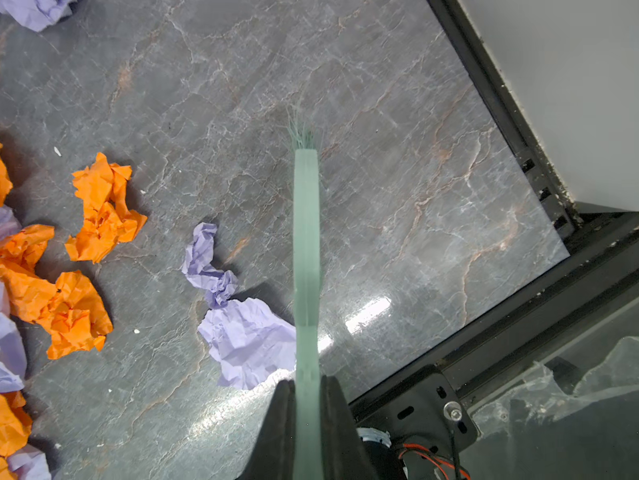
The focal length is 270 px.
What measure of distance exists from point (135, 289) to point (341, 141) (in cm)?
22.2

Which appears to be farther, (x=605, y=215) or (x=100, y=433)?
(x=605, y=215)

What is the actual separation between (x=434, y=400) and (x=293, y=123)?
9.92 inches

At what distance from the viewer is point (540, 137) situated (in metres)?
0.254

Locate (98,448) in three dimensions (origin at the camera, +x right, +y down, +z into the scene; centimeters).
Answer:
(-20.6, 18.1, 23.8)

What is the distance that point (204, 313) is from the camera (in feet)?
0.777

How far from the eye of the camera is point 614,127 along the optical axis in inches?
8.65

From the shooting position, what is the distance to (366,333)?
0.797 ft

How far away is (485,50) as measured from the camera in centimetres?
24.1

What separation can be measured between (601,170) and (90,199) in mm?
441

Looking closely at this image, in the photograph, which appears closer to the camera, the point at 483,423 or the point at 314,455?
the point at 314,455

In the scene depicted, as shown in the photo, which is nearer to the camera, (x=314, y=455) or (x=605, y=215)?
(x=314, y=455)

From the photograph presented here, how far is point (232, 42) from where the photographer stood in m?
0.227

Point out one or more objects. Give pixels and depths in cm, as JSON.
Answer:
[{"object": "large lavender scrap", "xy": [247, 340], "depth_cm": 23.6}, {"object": "green brush", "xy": [307, 249], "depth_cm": 9.5}]

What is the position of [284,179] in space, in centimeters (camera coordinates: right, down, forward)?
(-3.2, -5.0, 23.4)

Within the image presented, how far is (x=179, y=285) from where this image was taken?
0.235 meters

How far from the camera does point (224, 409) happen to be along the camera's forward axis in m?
0.241

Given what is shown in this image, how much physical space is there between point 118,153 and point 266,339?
0.203 metres
